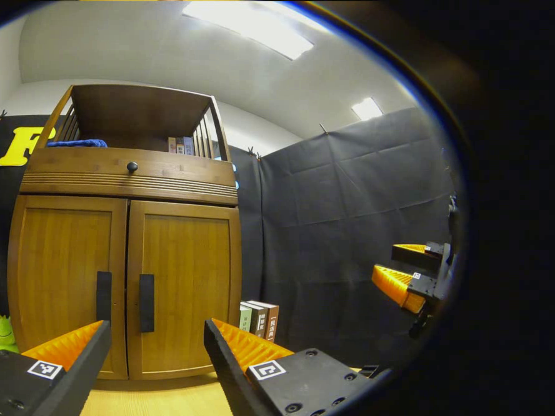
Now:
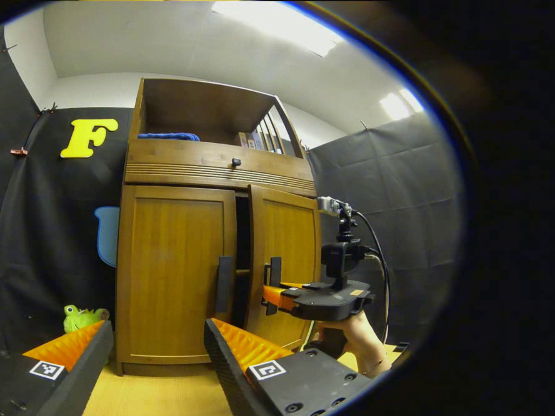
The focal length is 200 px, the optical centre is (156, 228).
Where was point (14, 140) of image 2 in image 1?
out of view
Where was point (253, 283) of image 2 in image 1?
[133, 299]
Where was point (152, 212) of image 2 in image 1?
[40, 222]
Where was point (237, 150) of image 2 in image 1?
[143, 155]
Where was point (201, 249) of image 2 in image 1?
[84, 262]
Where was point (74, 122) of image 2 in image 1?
[16, 130]
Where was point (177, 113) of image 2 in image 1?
[108, 120]
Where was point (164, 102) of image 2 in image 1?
[92, 108]
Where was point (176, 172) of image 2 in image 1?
[68, 180]
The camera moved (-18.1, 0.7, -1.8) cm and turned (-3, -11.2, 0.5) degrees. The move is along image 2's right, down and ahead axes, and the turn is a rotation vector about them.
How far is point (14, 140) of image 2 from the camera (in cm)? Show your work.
Same point in image 1: out of view, so can't triangulate
Estimated depth ≈ 79.6 cm
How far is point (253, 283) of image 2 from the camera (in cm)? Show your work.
Same point in image 1: (133, 299)
Lens distortion: too large to triangulate
Estimated depth ≈ 36.4 cm
